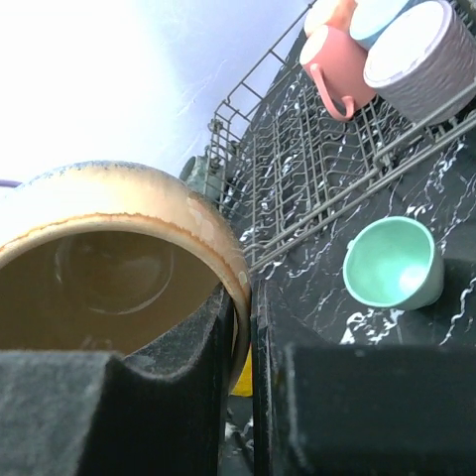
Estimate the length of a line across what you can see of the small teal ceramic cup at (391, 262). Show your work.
Real size: about 9.3 cm
Endpoints: (345, 258), (443, 267)
Size in pixels = sqrt((443 - 345)^2 + (267 - 258)^2) = 98 px
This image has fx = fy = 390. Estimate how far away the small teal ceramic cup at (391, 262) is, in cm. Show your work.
Distance from the camera = focal length * real size / size in pixels = 390 * 9.3 / 98 = 37.0 cm
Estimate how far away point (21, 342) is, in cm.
13.8
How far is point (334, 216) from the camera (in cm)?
50.4
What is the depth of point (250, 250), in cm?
65.3
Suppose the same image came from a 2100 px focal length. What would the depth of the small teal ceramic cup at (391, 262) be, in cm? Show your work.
Distance from the camera = focal length * real size / size in pixels = 2100 * 9.3 / 98 = 199.3 cm
